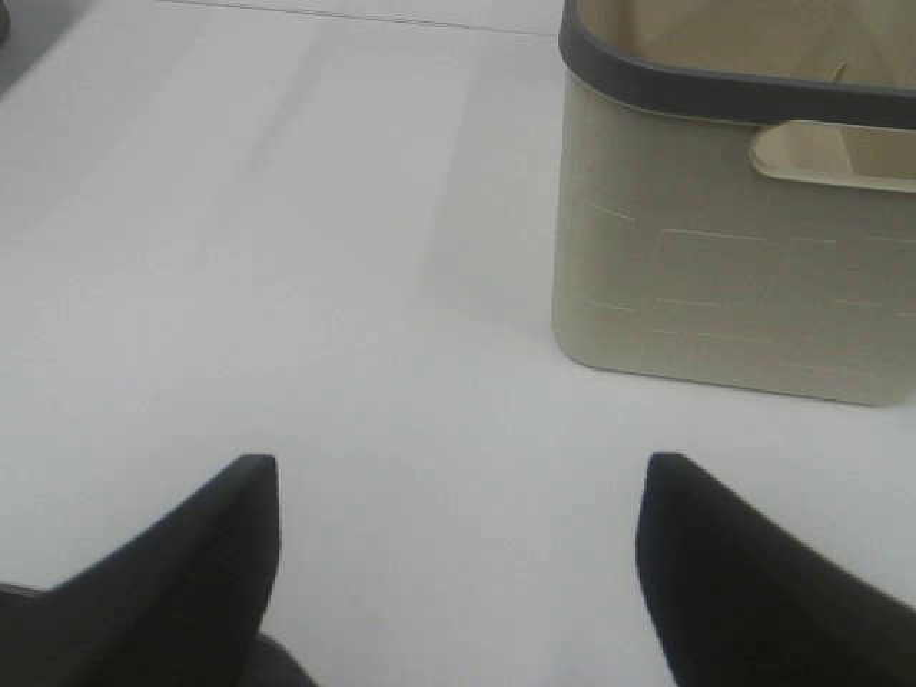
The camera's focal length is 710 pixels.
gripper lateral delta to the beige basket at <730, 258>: Right: 13.1 centimetres.
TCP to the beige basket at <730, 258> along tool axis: 21.8 centimetres.
